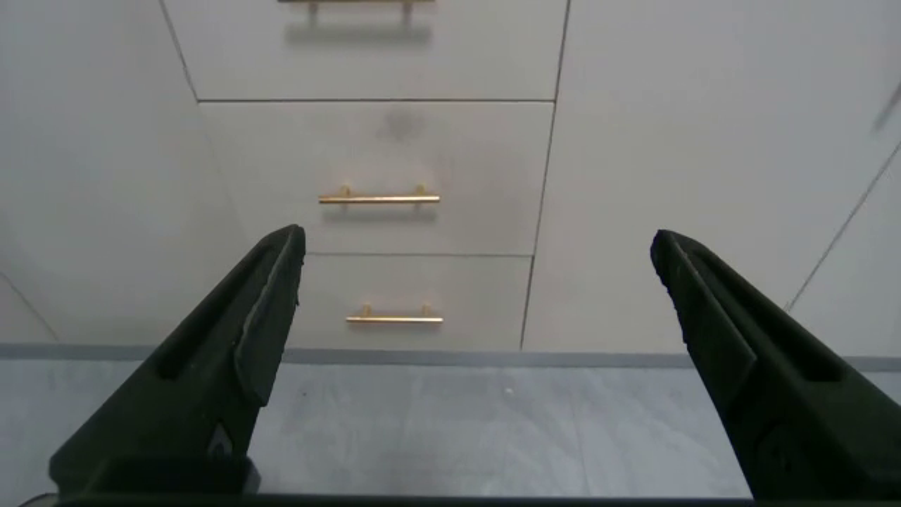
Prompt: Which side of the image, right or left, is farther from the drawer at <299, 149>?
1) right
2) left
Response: 1) right

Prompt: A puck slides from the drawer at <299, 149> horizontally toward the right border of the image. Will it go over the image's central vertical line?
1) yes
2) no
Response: 1) yes

